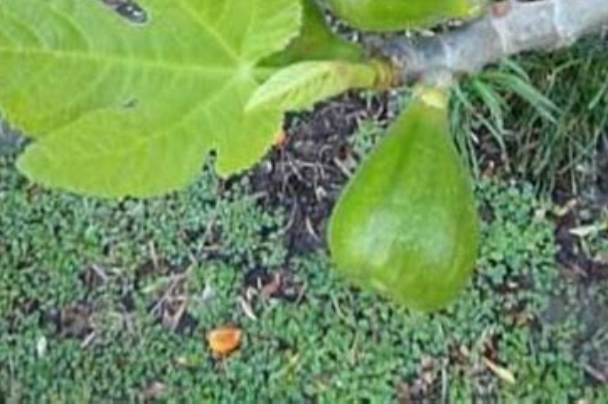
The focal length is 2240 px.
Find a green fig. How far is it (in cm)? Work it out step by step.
Location: (410, 212)
Edges: (398, 302), (425, 90)
Span in the image = sqrt((425 - 398)**2 + (302 - 90)**2) = 214 px
Physical span ~ 7.0 cm
Depth = focal length * physical span / span in the image = 2240 * 7.0 / 214 = 73.3 cm
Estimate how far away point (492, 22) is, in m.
0.726
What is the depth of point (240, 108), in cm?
71.4
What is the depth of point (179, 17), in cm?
72.2
